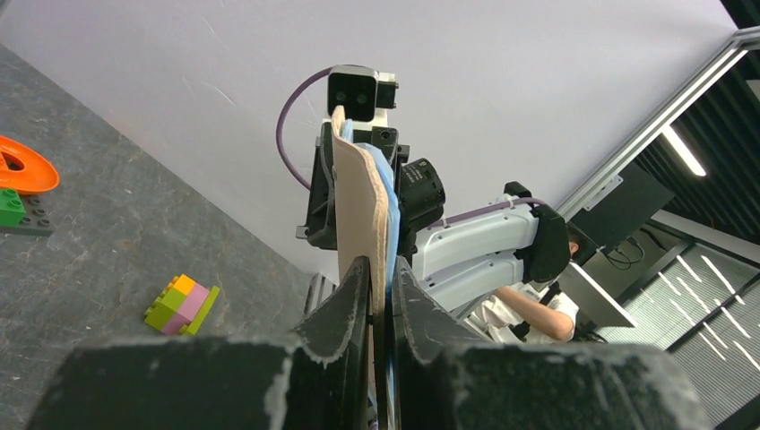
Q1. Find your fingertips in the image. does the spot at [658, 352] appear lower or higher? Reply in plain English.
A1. In the image, the spot at [658, 352] appears lower than the fingertips.

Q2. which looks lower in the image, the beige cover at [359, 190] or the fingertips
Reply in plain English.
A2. In the image, the fingertips appear lower than the beige cover at [359, 190].

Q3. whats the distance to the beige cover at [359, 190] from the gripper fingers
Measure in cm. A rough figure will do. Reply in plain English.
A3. 3cm.

